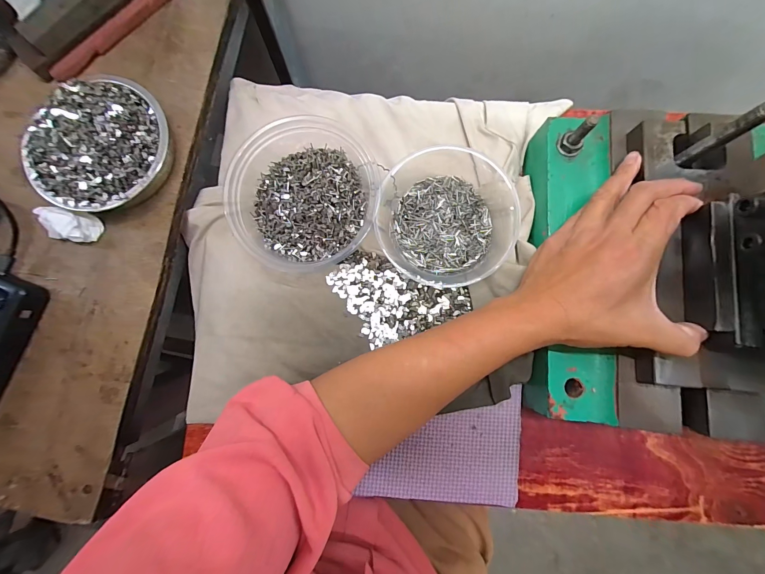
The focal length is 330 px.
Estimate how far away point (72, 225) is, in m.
0.261
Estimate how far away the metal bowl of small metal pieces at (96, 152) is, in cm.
28.4
